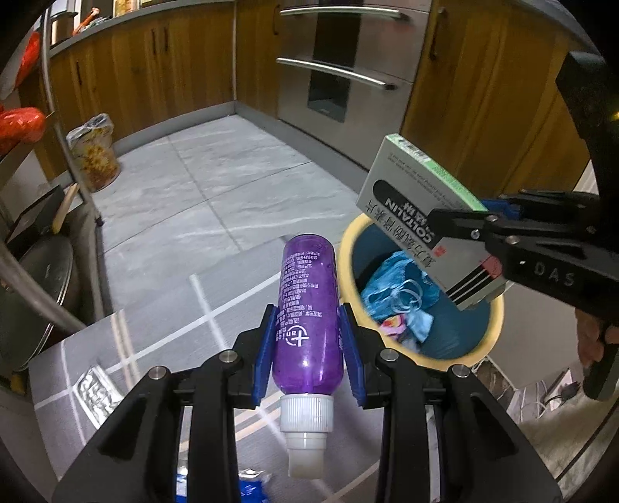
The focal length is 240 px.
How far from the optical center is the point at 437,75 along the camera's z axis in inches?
14.33

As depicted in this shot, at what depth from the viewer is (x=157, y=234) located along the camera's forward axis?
0.618m

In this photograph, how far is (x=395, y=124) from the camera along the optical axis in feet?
1.764

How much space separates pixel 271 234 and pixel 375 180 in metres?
0.507

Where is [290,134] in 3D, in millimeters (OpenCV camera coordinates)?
(-73, -520, 941)

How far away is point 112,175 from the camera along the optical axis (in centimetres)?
77.3

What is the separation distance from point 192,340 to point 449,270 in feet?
0.856

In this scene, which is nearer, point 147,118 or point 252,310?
point 252,310

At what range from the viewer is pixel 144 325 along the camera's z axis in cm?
23.1

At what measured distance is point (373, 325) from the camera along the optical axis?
227mm

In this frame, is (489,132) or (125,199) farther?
(125,199)

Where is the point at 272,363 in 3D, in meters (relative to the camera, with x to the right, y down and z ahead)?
(-0.015, 0.048, 0.095)

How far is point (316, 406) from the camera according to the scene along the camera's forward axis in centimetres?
7.8

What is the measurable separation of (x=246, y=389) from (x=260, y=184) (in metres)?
0.796

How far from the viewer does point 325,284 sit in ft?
0.385

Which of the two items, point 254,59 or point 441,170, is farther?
point 254,59

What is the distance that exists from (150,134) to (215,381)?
141.7cm

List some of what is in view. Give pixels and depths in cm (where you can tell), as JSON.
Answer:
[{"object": "silver foil blister pack", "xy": [95, 387]}, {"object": "purple bottle", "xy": [308, 310], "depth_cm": 10.4}]
